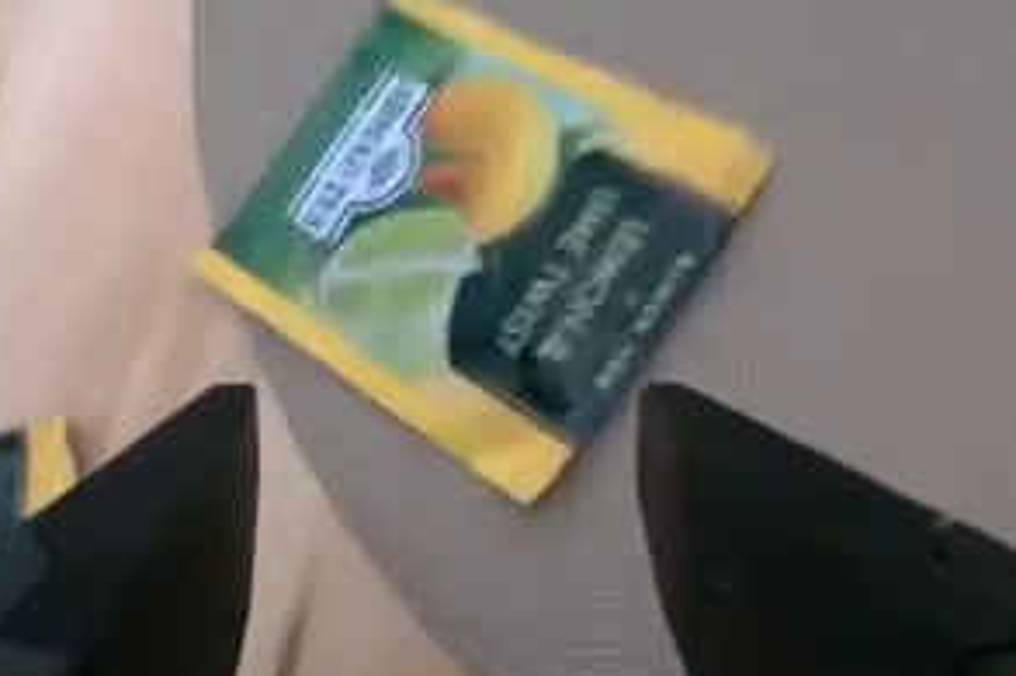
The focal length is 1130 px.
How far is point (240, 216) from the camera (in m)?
0.20
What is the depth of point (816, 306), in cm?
15.7
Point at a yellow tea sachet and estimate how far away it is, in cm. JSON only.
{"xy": [476, 230], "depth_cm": 17.7}
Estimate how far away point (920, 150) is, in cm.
15.9
